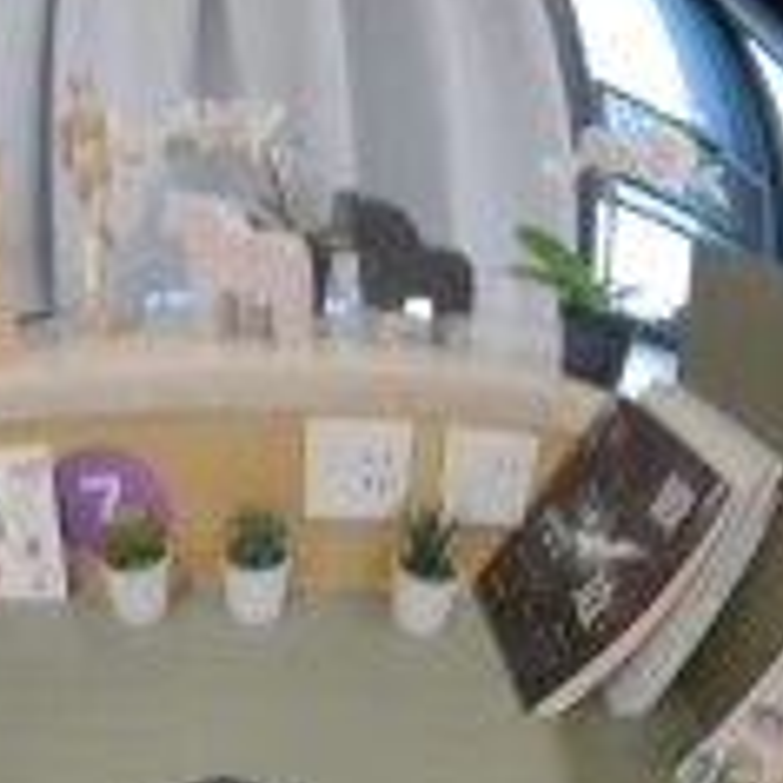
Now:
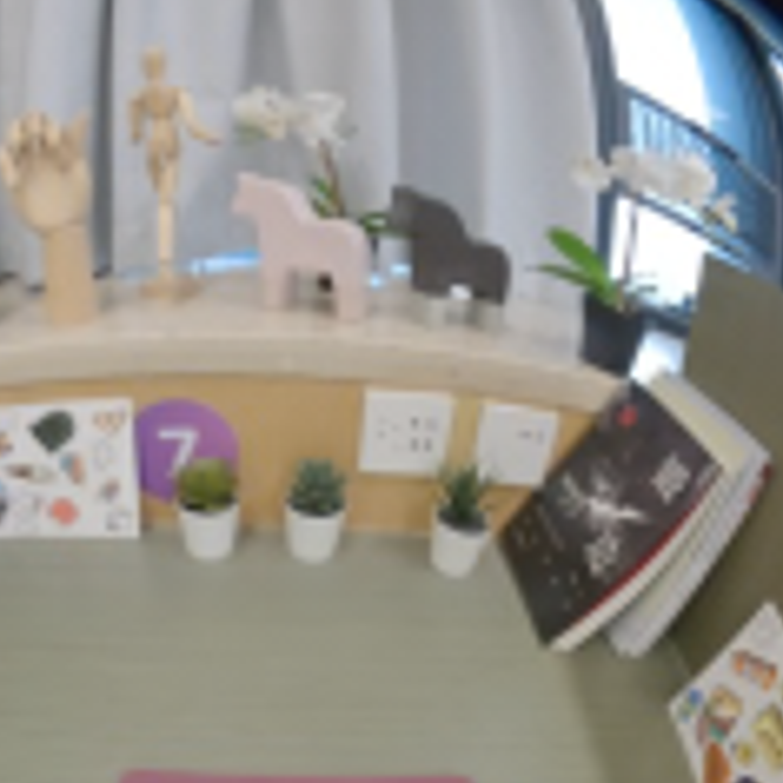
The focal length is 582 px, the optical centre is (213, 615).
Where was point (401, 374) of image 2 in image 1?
[348, 402]
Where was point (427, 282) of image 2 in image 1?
[380, 296]
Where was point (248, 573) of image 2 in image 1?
[184, 636]
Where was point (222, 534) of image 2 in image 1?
[153, 592]
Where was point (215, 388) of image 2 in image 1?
[138, 429]
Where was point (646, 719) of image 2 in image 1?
out of view
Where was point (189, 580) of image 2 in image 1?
[119, 644]
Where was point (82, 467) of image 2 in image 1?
[3, 522]
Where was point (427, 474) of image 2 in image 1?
[385, 517]
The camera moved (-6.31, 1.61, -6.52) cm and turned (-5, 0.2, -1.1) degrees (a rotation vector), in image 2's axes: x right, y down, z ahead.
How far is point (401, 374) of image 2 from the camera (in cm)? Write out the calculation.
In image 1: (348, 402)
Lens distortion: too large to triangulate
Depth ≈ 49.2 cm
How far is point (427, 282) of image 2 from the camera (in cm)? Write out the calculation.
In image 1: (380, 296)
Lens distortion: too large to triangulate
Depth ≈ 49.8 cm
